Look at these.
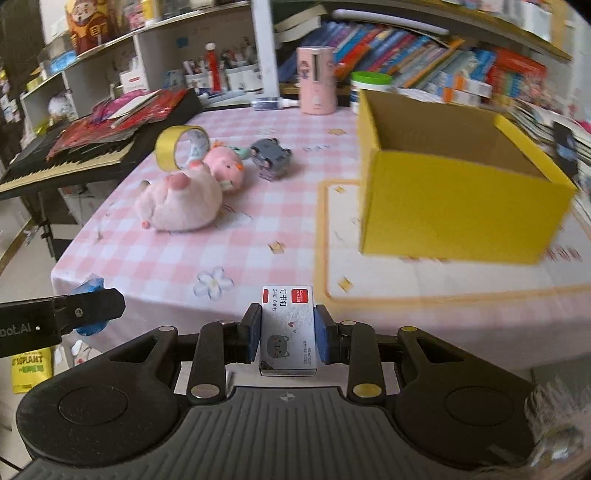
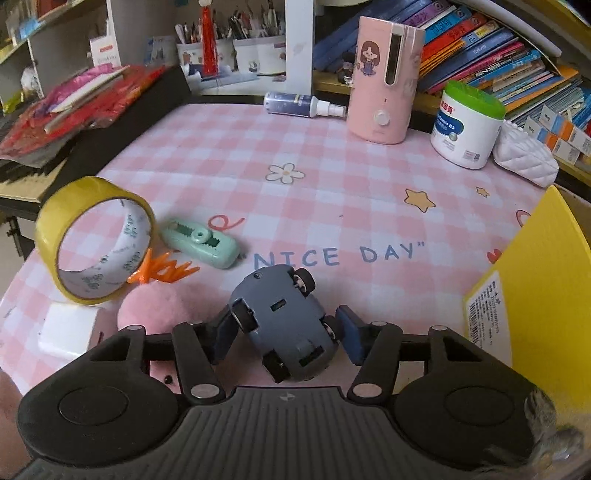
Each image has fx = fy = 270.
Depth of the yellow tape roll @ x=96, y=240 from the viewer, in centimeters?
About 22.2 cm

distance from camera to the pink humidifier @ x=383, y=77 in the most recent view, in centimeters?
About 26.1 cm

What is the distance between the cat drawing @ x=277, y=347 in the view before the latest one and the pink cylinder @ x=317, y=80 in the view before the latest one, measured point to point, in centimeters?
About 58.5 cm

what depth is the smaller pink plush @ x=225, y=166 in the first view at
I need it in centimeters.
About 35.5 cm

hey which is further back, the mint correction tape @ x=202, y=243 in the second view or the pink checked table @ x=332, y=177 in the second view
The pink checked table

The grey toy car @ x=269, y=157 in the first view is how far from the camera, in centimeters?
About 36.9 cm

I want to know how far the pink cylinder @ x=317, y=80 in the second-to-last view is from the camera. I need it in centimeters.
About 52.8 cm

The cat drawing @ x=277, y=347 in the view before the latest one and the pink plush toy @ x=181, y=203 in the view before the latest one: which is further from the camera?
The pink plush toy

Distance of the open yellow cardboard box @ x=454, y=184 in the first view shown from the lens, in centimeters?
About 20.0 cm

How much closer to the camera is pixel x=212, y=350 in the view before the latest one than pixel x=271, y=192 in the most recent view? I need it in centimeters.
18.6 cm

